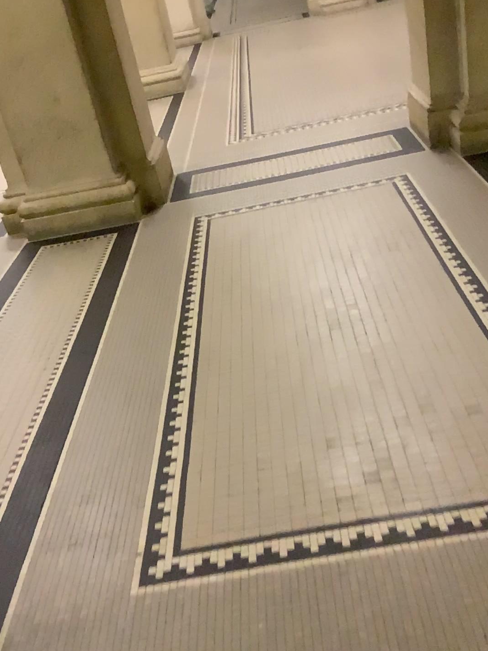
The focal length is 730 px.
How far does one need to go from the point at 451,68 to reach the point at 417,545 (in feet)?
10.7

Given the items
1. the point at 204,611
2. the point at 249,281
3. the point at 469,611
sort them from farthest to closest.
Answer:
the point at 249,281 → the point at 204,611 → the point at 469,611

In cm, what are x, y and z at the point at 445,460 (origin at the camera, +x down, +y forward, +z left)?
(37, 199, -55)

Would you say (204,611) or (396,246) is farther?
(396,246)

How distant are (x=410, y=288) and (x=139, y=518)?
57.7 inches

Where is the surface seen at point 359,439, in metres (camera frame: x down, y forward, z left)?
(0.34, 2.14, -0.34)

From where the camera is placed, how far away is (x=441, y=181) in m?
3.93

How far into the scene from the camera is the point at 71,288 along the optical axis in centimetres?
368

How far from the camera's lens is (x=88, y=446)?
2.40 metres

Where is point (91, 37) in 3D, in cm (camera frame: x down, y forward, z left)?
(-162, 410, 86)

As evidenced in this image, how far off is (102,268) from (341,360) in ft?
5.80

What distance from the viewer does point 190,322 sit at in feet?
9.94

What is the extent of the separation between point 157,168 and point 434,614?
3.52 meters

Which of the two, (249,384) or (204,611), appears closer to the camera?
(204,611)

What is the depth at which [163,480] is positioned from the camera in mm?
2164

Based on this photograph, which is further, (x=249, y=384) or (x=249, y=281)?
(x=249, y=281)

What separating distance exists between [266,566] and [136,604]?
1.08 ft

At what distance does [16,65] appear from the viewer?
4051mm

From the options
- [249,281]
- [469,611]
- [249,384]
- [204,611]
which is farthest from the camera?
[249,281]

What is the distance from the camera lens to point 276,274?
129 inches

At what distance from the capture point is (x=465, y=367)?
7.72ft

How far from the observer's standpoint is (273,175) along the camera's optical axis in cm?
464

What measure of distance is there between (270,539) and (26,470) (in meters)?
0.92
